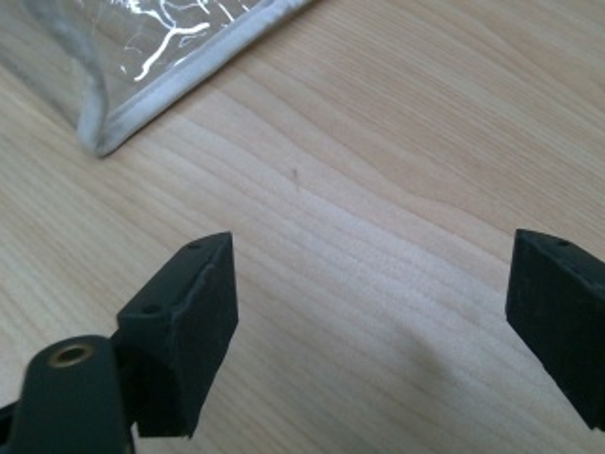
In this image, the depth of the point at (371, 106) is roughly seven inches.
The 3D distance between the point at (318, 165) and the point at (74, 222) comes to three inches.
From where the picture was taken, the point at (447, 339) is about five inches away.
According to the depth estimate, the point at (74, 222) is five inches from the camera.
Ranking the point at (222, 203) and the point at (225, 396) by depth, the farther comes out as the point at (222, 203).
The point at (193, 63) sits seven inches from the camera.
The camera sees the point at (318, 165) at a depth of six inches.
